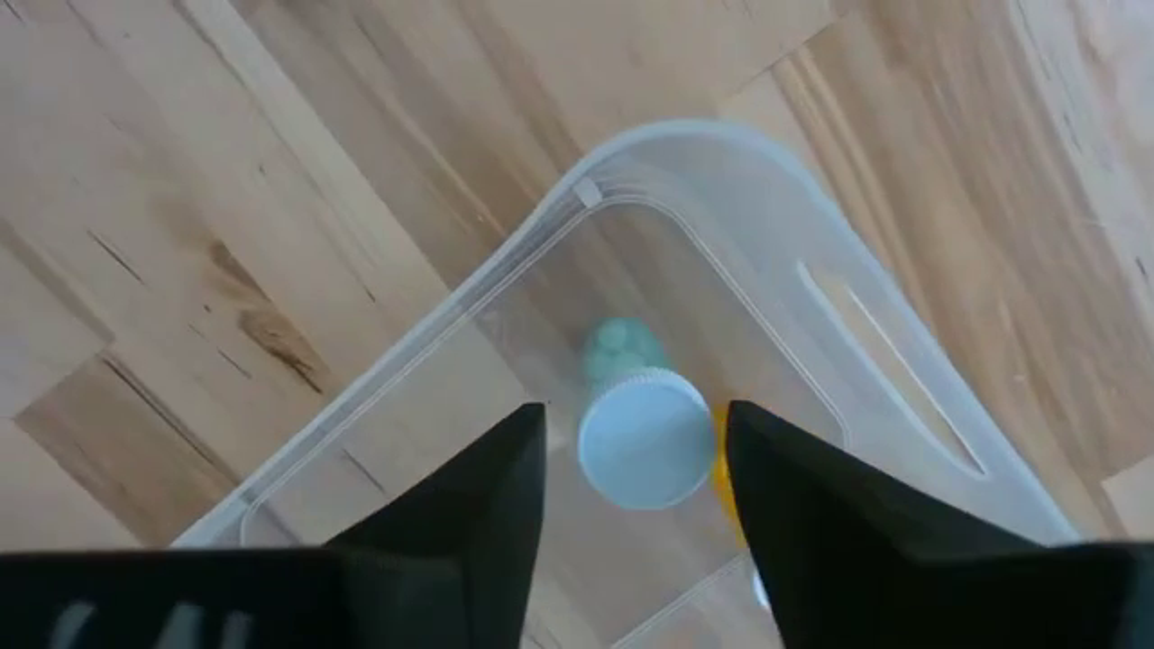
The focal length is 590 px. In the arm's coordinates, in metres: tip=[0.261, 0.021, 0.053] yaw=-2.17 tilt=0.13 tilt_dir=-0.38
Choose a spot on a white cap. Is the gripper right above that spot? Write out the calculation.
White cap: pixel (646, 444)
Going straight down, the gripper lands at: (645, 422)
Offset right in the image ≈ 0.000 m
Offset up in the image ≈ -0.002 m
Image right, in the arm's axes = (cos(yaw), sin(yaw)) = (cos(-2.17), sin(-2.17)) = (-0.564, -0.826)
Image up, in the arm's axes = (-sin(yaw), cos(yaw)) = (0.826, -0.564)
Move = offset right × image right + offset up × image up = 0.000 × (-0.564, -0.826) + (-0.002) × (0.826, -0.564) = (-0.002, 0.001) m
Goal = tip + move = (0.261, 0.021) + (-0.002, 0.001) = (0.259, 0.022) m
Distance to move = √((-0.002)² + 0.001²) = 0.002 m
Lined up (within 0.02 m)? 0.002 < 0.02, so yes
